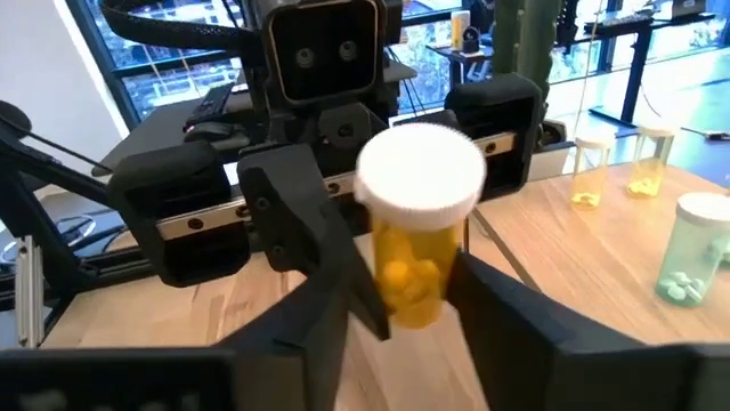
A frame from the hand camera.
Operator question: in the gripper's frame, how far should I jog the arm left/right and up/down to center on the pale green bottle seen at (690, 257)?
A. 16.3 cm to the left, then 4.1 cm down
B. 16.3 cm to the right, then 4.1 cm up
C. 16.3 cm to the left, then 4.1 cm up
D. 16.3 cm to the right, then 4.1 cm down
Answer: D.
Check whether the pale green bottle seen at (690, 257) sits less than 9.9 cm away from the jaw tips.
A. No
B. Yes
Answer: A.
